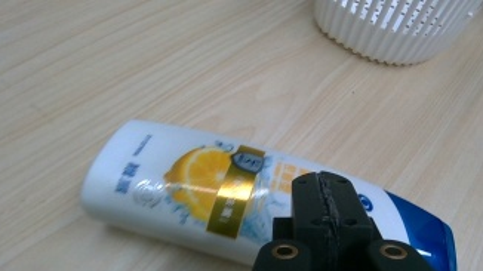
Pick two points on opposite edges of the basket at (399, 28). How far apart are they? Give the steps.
Real size ≈ 10.2 cm
Edges: (323, 32), (460, 32)
Size in pixels = 460 - 323 = 137 px
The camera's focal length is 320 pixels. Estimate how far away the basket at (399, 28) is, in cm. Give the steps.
Distance = focal length * real size / size in pixels = 320 * 10.2 / 137 = 23.8 cm
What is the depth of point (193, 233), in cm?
13.7
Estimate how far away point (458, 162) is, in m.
0.22
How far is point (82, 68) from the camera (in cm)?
20.0
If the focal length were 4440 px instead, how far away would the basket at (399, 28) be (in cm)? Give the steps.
Distance = focal length * real size / size in pixels = 4440 * 10.2 / 137 = 330.6 cm
